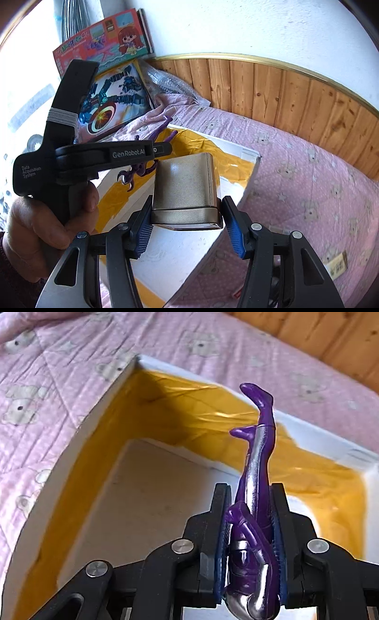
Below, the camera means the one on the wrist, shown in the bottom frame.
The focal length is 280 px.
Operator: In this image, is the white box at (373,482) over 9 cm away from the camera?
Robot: Yes.
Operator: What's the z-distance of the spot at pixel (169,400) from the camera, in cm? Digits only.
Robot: 23
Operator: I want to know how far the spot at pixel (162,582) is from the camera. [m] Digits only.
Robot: 0.07
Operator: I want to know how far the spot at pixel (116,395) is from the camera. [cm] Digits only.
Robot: 20
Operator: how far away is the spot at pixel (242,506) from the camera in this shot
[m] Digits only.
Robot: 0.10
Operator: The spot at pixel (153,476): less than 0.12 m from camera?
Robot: No.
